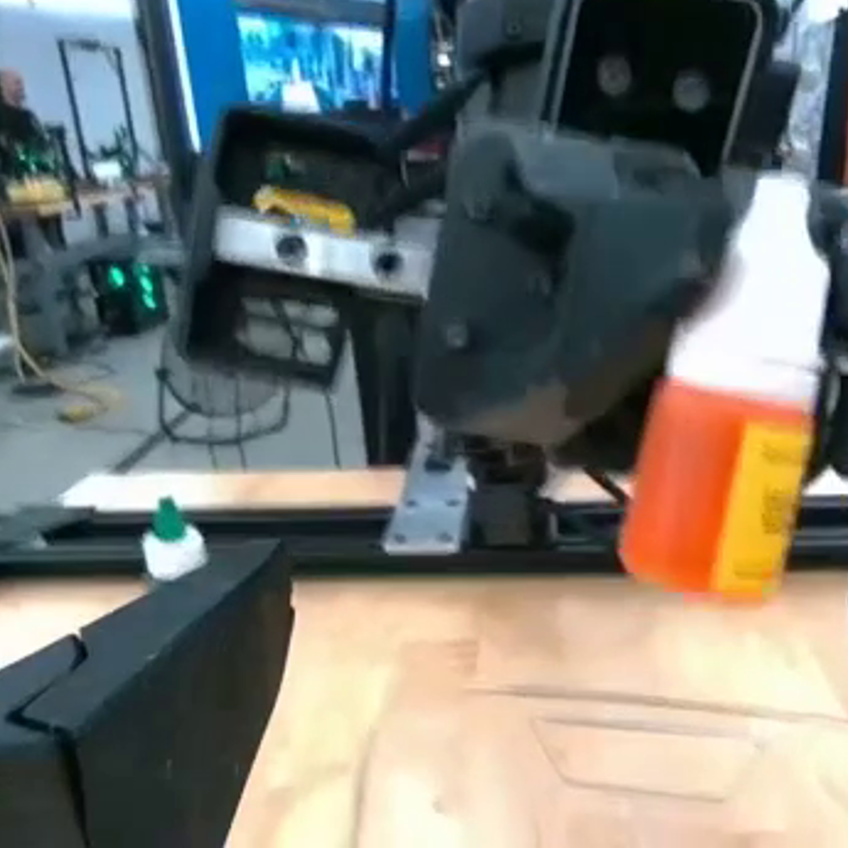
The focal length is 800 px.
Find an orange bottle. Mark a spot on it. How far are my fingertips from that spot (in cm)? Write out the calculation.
Where the fingertips would meet: pixel (567, 552), depth ≈ 11.0 cm
Orange bottle: pixel (728, 421), depth ≈ 8.4 cm
Forward = object depth - fingertip depth = 8.4 - 11.0 = -2.6 cm
Right of the fingertips ≈ 1.5 cm
Down from the fingertips ≈ -1.8 cm
Straight-line distance = √(forward² + right² + down²) = √((-2.6)² + 1.5² + (-1.8)²) = 3.5 cm
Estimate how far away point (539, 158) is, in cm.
13.8
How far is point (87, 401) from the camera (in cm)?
333.6
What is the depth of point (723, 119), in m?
0.180
